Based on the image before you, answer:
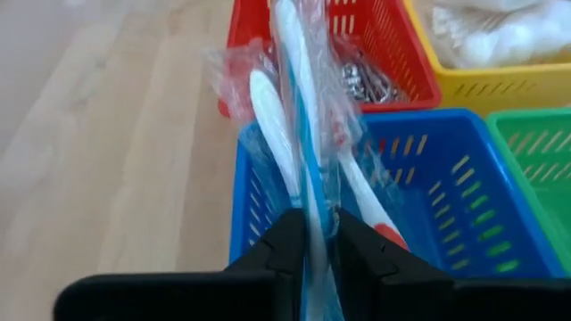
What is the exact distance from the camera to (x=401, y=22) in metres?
0.184

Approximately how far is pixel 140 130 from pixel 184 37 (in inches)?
4.70

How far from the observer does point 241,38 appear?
0.638ft

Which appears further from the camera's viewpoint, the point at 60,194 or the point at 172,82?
the point at 172,82

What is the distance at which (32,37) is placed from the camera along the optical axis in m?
0.303

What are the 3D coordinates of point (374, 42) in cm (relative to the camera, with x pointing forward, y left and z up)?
(22.9, -6.9, 9.7)

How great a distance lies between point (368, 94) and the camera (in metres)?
0.185

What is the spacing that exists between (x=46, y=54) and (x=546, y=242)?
403 mm

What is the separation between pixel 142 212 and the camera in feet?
0.602

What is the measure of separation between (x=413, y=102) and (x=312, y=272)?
0.098 m

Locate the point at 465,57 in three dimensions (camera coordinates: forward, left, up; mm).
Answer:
(170, -105, 63)

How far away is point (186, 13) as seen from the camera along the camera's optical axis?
12.22 inches

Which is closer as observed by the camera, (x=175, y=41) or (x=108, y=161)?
(x=108, y=161)

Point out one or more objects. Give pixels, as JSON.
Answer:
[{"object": "clear-wrapped blue-white stick", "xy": [299, 106]}]

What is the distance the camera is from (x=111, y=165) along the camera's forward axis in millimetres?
205

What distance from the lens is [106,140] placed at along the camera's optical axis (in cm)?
21.8

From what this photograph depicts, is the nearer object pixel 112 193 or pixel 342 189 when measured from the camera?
pixel 342 189

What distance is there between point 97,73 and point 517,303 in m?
0.321
